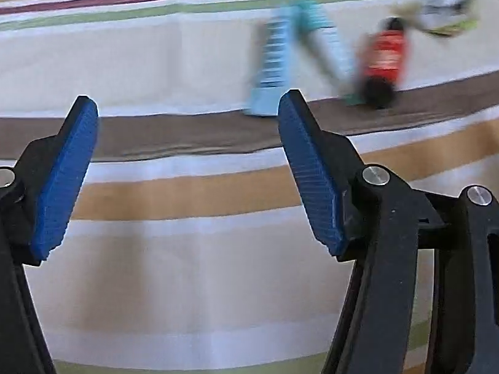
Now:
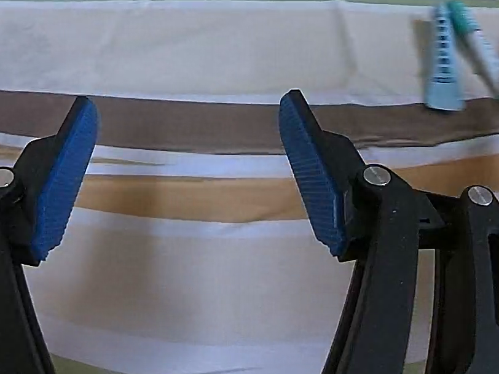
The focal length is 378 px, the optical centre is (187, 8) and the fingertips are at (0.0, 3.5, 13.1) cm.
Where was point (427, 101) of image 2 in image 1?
[250, 107]
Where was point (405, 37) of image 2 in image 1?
[241, 42]
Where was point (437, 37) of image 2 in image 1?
[268, 40]
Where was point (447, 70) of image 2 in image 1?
[277, 74]
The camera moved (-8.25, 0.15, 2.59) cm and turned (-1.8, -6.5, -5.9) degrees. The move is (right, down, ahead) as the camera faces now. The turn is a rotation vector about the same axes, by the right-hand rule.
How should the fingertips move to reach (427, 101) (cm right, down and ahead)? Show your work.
Match in image 1: (250, 107)
Lens distortion: too large to triangulate
Depth ≈ 17.5 cm
Right of the camera ≈ 13.4 cm
Down from the camera ≈ 5.2 cm
From the fingertips = (right, down, depth) - fingertips = (13.4, 5.2, 17.5) - (0.0, 3.5, 13.1) = (13.4, 1.7, 4.4) cm
Between the fingers? no
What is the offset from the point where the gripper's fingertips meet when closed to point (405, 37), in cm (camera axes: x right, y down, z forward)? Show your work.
Match in image 1: (241, 42)
Lens distortion: too large to triangulate
Depth ≈ 22.1 cm
Right of the camera ≈ 14.6 cm
Down from the camera ≈ 1.9 cm
From the fingertips = (right, down, depth) - fingertips = (14.6, 1.9, 22.1) - (0.0, 3.5, 13.1) = (14.6, -1.6, 9.0) cm
Between the fingers? no
